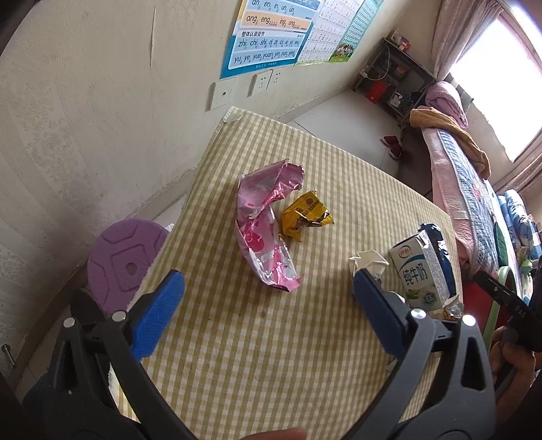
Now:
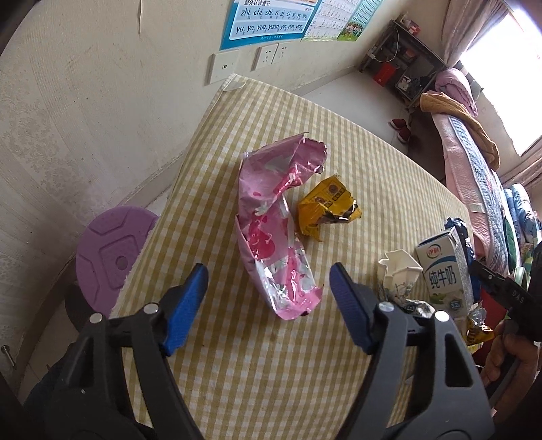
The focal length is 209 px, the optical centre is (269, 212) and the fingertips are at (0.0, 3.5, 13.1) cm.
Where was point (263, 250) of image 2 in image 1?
[255, 246]
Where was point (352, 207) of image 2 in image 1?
[323, 214]
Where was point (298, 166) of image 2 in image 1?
[281, 184]
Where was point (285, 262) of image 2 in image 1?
[271, 254]
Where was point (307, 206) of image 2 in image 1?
[288, 214]
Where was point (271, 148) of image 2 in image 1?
[262, 171]
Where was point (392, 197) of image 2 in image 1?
[366, 208]
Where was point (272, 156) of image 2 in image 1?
[262, 177]
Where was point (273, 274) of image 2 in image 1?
[262, 263]
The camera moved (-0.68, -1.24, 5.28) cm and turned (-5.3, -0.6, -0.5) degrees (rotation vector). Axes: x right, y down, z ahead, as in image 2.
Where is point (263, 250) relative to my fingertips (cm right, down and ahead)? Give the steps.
Match in image 1: (255, 246)
Lens distortion: small
With the camera's turn undone = (255, 246) rotated by (5.3, 0.6, 0.5) degrees = (257, 226)
Disparity in y = 226 − 250 = -24 px
Pixels from centre = 226 − 212 = 14 px
Depth = (focal length × move down − pixels from centre × move ahead) ÷ disparity = (209 × (-1.24) − 14 × 5.28) ÷ (-24) = (-259.16 − 73.92) ÷ (-24) = -333.08 ÷ (-24) = 13.9 cm
Right of the camera = (x − centre x) × depth ÷ focal length = (263 − 269) × 13.9 ÷ 209 = -0.4 cm
Down from the camera = (y − centre y) × depth ÷ focal length = (250 − 212) × 13.9 ÷ 209 = 2.5 cm
Offset = (right, down, depth) − fingertips = (-0.4, 2.5, 13.9) − (0.0, 3.5, 13.1) = (-0.4, -1.0, 0.8) cm
Between the fingers? maybe
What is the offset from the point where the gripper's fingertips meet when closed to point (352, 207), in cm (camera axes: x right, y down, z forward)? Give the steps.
Match in image 1: (323, 214)
Lens distortion: too large to triangulate
Depth by eye ≈ 15.4 cm
Right of the camera ≈ 6.4 cm
Down from the camera ≈ -0.4 cm
Offset = (right, down, depth) − fingertips = (6.4, -0.4, 15.4) − (0.0, 3.5, 13.1) = (6.4, -3.9, 2.3) cm
Between the fingers? no
